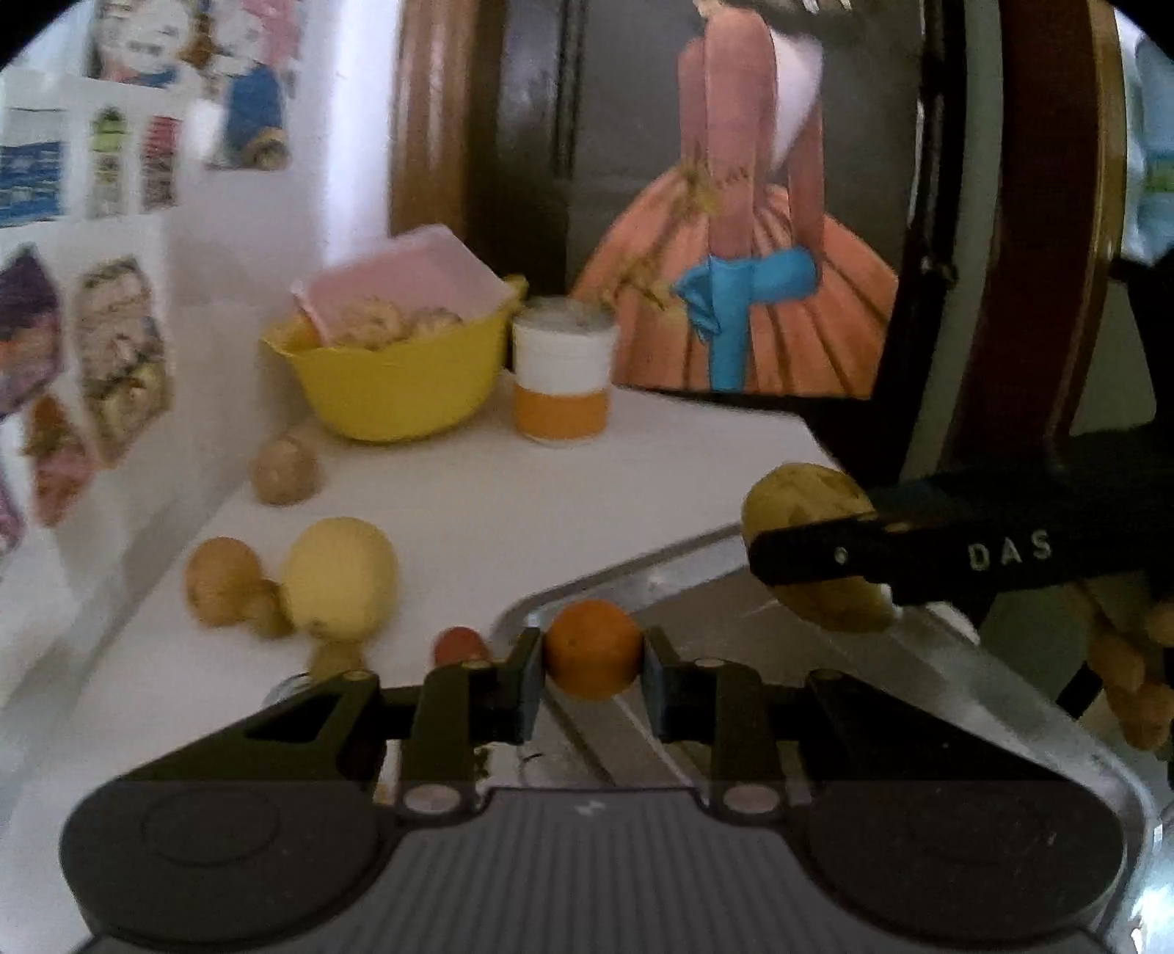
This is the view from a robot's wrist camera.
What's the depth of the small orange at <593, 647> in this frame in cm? 13.5 centimeters
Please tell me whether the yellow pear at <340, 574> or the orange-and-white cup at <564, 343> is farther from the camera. The orange-and-white cup
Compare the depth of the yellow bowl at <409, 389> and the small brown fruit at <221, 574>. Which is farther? The yellow bowl
